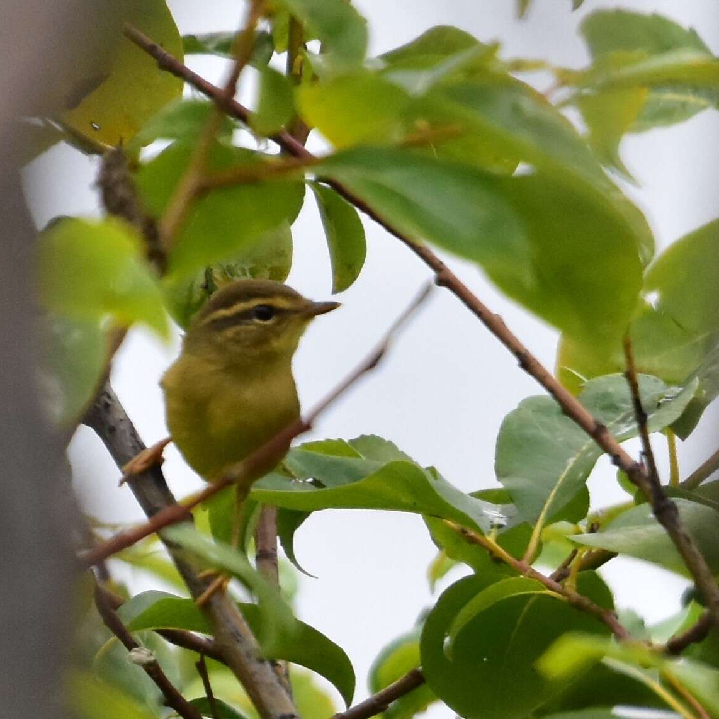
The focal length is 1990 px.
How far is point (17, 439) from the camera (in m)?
0.315
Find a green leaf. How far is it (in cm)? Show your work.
Location: (282, 649)
Opposite edges: (126, 602), (351, 666)
Size in pixels = √((351 - 126)² + (666 - 602)²) = 234 px
Real size ≈ 5.8 cm
Depth = focal length · real size / size in pixels = 1990 · 5.8 / 234 = 49.3 cm
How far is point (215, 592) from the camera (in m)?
0.489
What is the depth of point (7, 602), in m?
0.311
